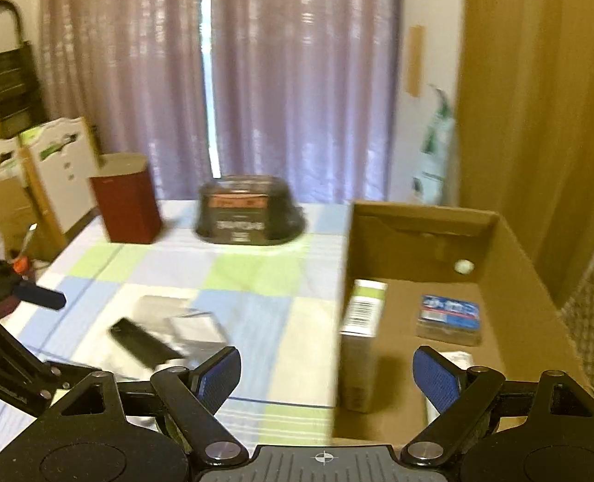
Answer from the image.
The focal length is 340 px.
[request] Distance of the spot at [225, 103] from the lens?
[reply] 1.45 meters
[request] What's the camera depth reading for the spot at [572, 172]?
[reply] 0.59 meters
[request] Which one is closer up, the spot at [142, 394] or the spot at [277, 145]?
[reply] The spot at [142, 394]
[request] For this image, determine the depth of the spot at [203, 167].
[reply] 1.61 meters
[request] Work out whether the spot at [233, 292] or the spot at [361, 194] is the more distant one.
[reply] The spot at [361, 194]
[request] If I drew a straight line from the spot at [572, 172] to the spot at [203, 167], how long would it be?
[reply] 1.49 meters
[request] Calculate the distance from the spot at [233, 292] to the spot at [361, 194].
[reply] 1.19 meters
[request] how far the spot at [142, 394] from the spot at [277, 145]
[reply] 1.54 meters
